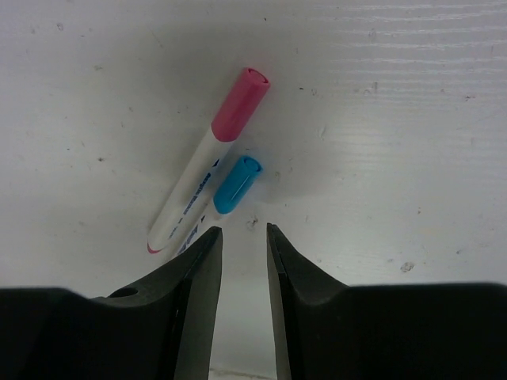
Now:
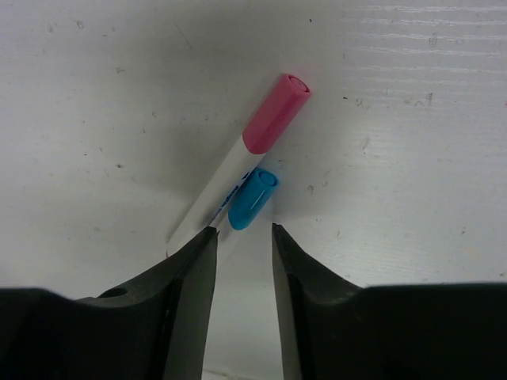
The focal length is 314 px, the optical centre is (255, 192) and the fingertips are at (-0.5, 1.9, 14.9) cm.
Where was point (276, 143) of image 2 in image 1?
[242, 132]
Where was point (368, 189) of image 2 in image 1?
[330, 174]
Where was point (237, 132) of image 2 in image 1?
[206, 123]
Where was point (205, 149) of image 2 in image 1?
[179, 140]
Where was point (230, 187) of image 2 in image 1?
[202, 175]
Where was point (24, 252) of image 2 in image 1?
[12, 249]
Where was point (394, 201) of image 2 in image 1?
[354, 184]
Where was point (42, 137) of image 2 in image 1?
[26, 133]
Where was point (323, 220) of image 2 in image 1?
[291, 205]
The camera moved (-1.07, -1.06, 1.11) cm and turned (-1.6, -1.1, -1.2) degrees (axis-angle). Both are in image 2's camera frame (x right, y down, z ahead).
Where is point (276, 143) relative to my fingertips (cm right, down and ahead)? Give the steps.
Same point in image 1: (242, 132)
Lens distortion: small
Corrected for the turn = (242, 132) rotated by (1.6, 1.1, 1.2) degrees = (249, 123)
Parallax in x = 249 − 276 = -27 px
Pixels from centre = 249 − 255 = -6 px
Depth = (focal length × move right − pixels from centre × move ahead) ÷ parallax = (314 × (-1.07) − (-6) × 1.11) ÷ (-27) = (-335.98 − (-6.66)) ÷ (-27) = -329.32 ÷ (-27) = 12.2 cm
Right of the camera = (x − centre x) × depth ÷ focal length = (276 − 255) × 12.2 ÷ 314 = 0.8 cm
Down from the camera = (y − centre y) × depth ÷ focal length = (143 − 192) × 12.2 ÷ 314 = -1.9 cm
From the fingertips = (right, down, depth) − fingertips = (0.8, -1.9, 12.2) − (-0.5, 1.9, 14.9) = (1.3, -3.8, -2.7) cm
Is that point where the fingertips would close? no
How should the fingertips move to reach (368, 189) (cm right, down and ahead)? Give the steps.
Same point in image 1: (330, 174)
Lens distortion: small
Corrected for the turn = (330, 174) rotated by (1.6, 1.1, 1.2) degrees = (337, 167)
Parallax in x = 337 − 368 = -31 px
Pixels from centre = 337 − 255 = 82 px
Depth = (focal length × move right − pixels from centre × move ahead) ÷ parallax = (314 × (-1.07) − 82 × 1.11) ÷ (-31) = (-335.98 − 91.02) ÷ (-31) = -427 ÷ (-31) = 13.8 cm
Right of the camera = (x − centre x) × depth ÷ focal length = (368 − 255) × 13.8 ÷ 314 = 5.0 cm
Down from the camera = (y − centre y) × depth ÷ focal length = (189 − 192) × 13.8 ÷ 314 = -0.1 cm
From the fingertips = (right, down, depth) − fingertips = (5.0, -0.1, 13.8) − (-0.5, 1.9, 14.9) = (5.5, -2.0, -1.1) cm
Is that point where the fingertips would close? no
